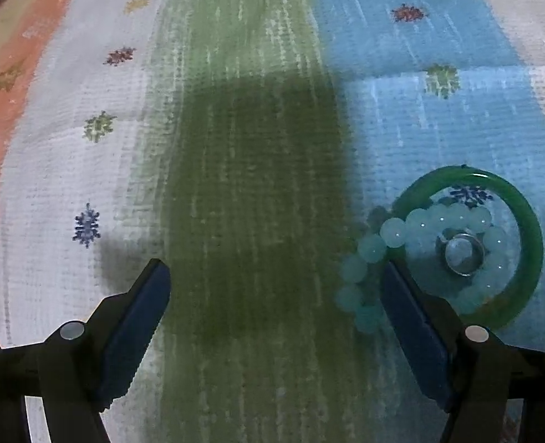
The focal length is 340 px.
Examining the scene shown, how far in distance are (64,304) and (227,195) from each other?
0.10m

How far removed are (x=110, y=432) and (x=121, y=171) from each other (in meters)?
0.13

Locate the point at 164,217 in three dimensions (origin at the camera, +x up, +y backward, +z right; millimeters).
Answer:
(1, -151, -49)

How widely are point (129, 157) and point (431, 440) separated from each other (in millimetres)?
194

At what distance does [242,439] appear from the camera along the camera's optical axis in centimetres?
11.9

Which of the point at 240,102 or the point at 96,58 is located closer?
the point at 240,102

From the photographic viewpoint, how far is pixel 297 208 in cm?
14.5

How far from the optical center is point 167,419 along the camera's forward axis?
0.12m

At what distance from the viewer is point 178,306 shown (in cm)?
13.9

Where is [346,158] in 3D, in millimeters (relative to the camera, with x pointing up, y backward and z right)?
(28, -148, 33)

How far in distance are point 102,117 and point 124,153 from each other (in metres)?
0.03

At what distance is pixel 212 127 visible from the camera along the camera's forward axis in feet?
0.53

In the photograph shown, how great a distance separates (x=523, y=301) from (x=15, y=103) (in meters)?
0.34

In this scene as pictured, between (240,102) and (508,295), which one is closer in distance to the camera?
(508,295)

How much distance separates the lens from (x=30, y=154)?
178 mm

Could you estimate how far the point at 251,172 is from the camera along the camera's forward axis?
6.01 inches

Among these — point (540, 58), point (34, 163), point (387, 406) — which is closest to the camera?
point (387, 406)

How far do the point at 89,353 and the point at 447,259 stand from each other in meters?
0.13

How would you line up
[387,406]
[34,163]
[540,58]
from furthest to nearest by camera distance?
[34,163] → [540,58] → [387,406]

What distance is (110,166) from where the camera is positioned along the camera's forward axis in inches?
6.44

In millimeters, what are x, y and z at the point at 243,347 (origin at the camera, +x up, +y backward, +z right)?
(-51, -131, -12)

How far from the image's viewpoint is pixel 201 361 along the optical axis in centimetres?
13.1

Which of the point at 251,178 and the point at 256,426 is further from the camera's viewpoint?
the point at 251,178
